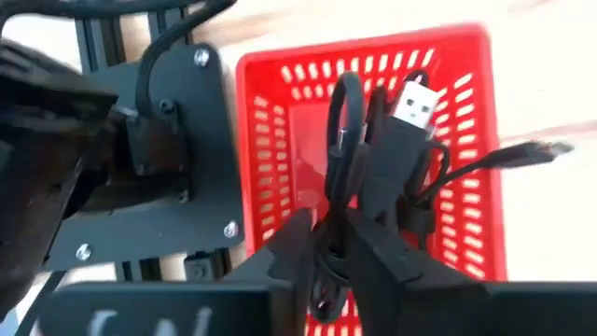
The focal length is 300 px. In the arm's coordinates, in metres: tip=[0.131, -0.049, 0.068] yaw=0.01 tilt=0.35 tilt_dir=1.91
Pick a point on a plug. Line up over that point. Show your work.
Plug: pixel (420, 98)
Where the gripper would land: (333, 198)
Offset right in the picture ~ 0.041 m
Offset up in the picture ~ 0.052 m
Picture right, in the arm's axes = (cos(yaw), sin(yaw)) = (cos(0.01), sin(0.01)) = (1.000, 0.010)
Picture up, in the arm's axes = (-sin(yaw), cos(yaw)) = (-0.010, 1.000)
Move = offset right * picture right + offset up * picture up = 0.041 * (1.000, 0.010) + 0.052 * (-0.010, 1.000) = (0.040, 0.052) m
Target = tip + move = (0.131, -0.049) + (0.040, 0.052) = (0.171, 0.003) m
Distance to move = sqrt(0.040**2 + 0.052**2) = 0.066 m
Already lined up (within 0.02 m)? 0.066 >= 0.02, so no
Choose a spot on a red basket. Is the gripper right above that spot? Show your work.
Red basket: pixel (286, 77)
Where the gripper would land: (333, 198)
Offset right in the picture ~ -0.023 m
Offset up in the picture ~ 0.067 m
Picture right, in the arm's axes = (cos(yaw), sin(yaw)) = (cos(0.01), sin(0.01)) = (1.000, 0.010)
Picture up, in the arm's axes = (-sin(yaw), cos(yaw)) = (-0.010, 1.000)
Move = offset right * picture right + offset up * picture up = -0.023 * (1.000, 0.010) + 0.067 * (-0.010, 1.000) = (-0.024, 0.067) m
Target = tip + move = (0.131, -0.049) + (-0.024, 0.067) = (0.107, 0.018) m
Distance to move = sqrt((-0.024)**2 + 0.067**2) = 0.071 m
Lined up (within 0.02 m)? 0.071 >= 0.02, so no
